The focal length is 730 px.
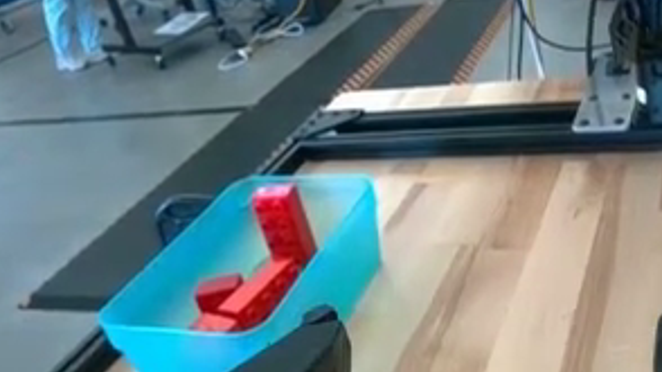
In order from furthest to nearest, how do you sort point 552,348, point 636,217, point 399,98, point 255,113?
point 255,113 > point 399,98 > point 636,217 > point 552,348

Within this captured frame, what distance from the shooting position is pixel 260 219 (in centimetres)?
56.9

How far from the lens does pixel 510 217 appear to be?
56.6cm

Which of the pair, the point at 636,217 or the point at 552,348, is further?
the point at 636,217

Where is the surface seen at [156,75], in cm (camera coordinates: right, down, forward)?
(-90.5, -58.0, 407.5)

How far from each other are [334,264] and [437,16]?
133.03 inches

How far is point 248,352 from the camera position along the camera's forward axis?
0.430m

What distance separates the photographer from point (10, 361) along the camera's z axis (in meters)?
2.117

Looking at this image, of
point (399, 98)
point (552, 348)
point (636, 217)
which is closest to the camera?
point (552, 348)

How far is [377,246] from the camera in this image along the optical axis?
0.549 metres

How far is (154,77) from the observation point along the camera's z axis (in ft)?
13.406

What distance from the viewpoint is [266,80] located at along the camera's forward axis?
141.00 inches

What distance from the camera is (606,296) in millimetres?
451

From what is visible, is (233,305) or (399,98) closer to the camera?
(233,305)

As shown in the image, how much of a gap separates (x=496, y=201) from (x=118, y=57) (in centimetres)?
427.9

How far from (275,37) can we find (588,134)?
3.656 meters

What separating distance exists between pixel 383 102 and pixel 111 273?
175.9 centimetres

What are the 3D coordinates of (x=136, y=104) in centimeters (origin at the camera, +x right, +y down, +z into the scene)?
(-93.0, -39.0, 375.2)

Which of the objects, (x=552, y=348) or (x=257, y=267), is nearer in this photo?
(x=552, y=348)

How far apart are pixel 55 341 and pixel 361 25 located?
2.357 meters

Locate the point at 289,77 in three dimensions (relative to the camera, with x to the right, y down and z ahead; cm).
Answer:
(-17.8, -49.4, 345.2)

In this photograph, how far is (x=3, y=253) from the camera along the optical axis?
8.893 ft

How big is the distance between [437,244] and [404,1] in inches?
141.19
